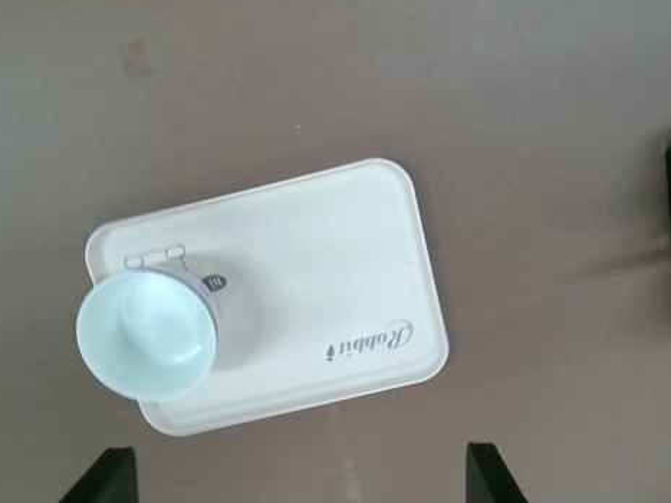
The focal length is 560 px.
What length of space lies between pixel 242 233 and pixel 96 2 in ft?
0.746

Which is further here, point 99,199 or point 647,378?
point 647,378

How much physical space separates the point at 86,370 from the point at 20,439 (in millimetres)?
109

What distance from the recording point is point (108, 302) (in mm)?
492

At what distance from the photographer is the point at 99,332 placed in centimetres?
49.1

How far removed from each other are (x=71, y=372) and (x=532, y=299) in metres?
0.453

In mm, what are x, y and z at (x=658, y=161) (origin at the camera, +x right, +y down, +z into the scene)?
(289, -80, 491)

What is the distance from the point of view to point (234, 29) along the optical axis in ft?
1.520

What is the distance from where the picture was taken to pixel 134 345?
51.8 centimetres

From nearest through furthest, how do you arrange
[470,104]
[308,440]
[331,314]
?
[470,104] → [331,314] → [308,440]

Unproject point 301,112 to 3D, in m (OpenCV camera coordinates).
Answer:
(-0.030, -0.120, 0.481)

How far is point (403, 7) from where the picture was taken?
458 millimetres

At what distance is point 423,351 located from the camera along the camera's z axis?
1.762ft

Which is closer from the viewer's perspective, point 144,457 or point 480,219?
point 480,219

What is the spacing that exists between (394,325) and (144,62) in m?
0.323

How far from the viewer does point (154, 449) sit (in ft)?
1.868

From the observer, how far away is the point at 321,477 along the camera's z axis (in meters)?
0.577

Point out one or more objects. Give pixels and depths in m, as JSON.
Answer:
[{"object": "whitish cup", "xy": [147, 334], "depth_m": 0.521}]
